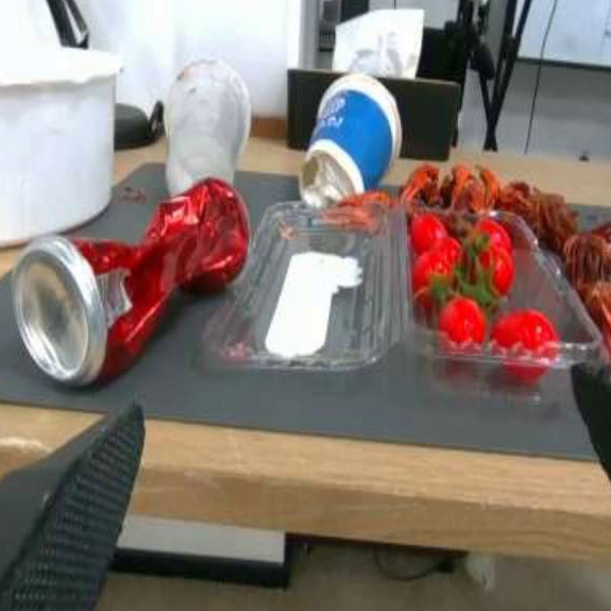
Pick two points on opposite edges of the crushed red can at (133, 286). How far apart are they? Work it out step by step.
Real span ≈ 13.9 cm
Edges: (18, 327), (247, 247)
Span in pixels = √((247 − 18)² + (327 − 247)²) = 243 px
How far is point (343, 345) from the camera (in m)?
0.29
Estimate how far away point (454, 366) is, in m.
0.26
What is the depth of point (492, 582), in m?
1.20
